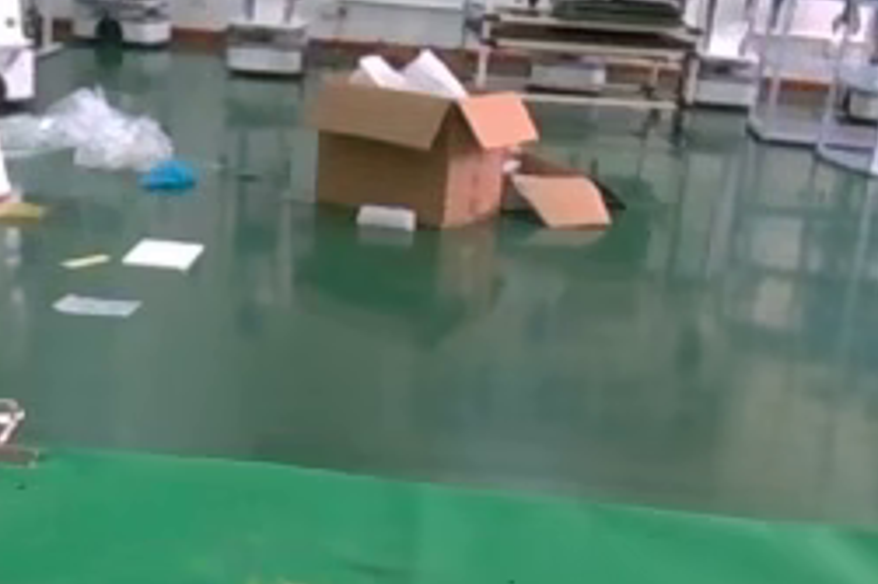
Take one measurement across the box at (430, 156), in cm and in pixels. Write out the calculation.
Real size: about 55.5 cm
Endpoints: (319, 144), (500, 164)
Apparent size = sqrt((500 - 319)^2 + (164 - 144)^2) = 182 px
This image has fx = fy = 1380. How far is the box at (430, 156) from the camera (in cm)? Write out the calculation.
Depth = focal length * real size / apparent size = 1380 * 55.5 / 182 = 420.8 cm
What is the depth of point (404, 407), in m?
2.963
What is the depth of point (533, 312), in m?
3.540
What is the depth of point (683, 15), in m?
5.610
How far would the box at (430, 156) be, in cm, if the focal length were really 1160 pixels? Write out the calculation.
Depth = focal length * real size / apparent size = 1160 * 55.5 / 182 = 353.7 cm
